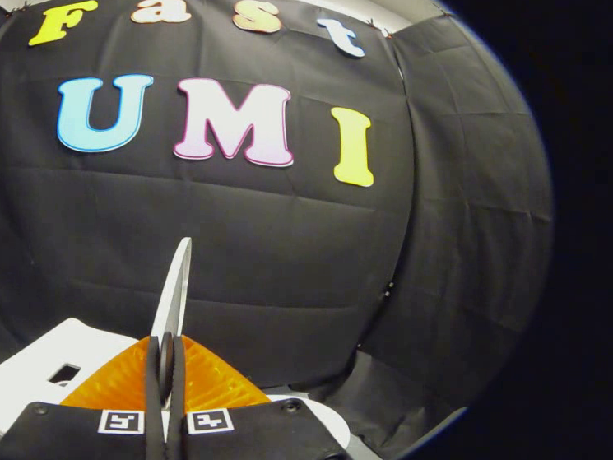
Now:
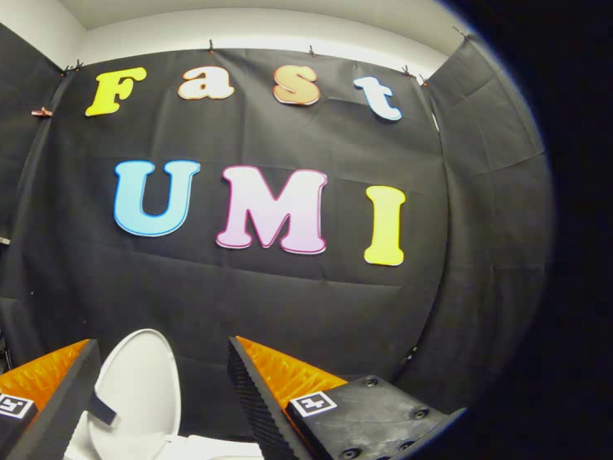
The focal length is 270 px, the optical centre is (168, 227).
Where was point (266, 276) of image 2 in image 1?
[231, 190]
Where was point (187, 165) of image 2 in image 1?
[139, 79]
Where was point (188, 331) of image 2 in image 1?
[149, 258]
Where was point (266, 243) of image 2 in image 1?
[229, 153]
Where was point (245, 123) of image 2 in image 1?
[203, 44]
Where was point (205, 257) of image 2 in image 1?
[162, 172]
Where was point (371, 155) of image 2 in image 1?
[335, 81]
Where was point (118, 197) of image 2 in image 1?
[61, 115]
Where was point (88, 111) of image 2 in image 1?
[32, 41]
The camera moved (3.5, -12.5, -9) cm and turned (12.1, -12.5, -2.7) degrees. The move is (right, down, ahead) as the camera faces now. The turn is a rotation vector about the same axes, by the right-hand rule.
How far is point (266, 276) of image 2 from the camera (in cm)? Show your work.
Same point in image 1: (231, 190)
Lens distortion: too large to triangulate
Estimated depth: about 76.6 cm
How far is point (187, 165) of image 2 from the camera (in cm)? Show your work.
Same point in image 1: (139, 79)
Lens distortion: too large to triangulate
Estimated depth: about 93.9 cm
